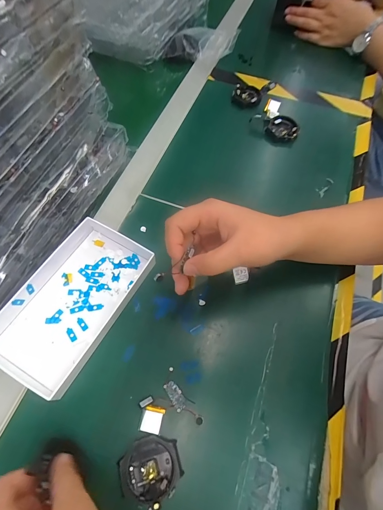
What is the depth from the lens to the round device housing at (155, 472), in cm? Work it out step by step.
Edges: (150, 434), (150, 509)
Physical size across the view ≈ 6.7 cm
Apparent size = 509 − 434 = 75 px
Focal length ≈ 270 px
Distance from the camera = focal length × physical size ÷ apparent size = 270 × 6.7 ÷ 75 = 24.1 cm
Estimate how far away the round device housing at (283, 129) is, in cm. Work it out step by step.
Edges: (263, 128), (299, 128)
Physical size across the view ≈ 5.9 cm
Apparent size = 299 − 263 = 36 px
Distance from the camera = focal length × physical size ÷ apparent size = 270 × 5.9 ÷ 36 = 44.2 cm
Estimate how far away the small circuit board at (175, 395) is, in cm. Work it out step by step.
Edges: (168, 381), (182, 410)
Physical size across the view ≈ 3.2 cm
Apparent size = √((182 − 168)² + (410 − 381)²) = 32 px
Distance from the camera = focal length × physical size ÷ apparent size = 270 × 3.2 ÷ 32 = 27.0 cm
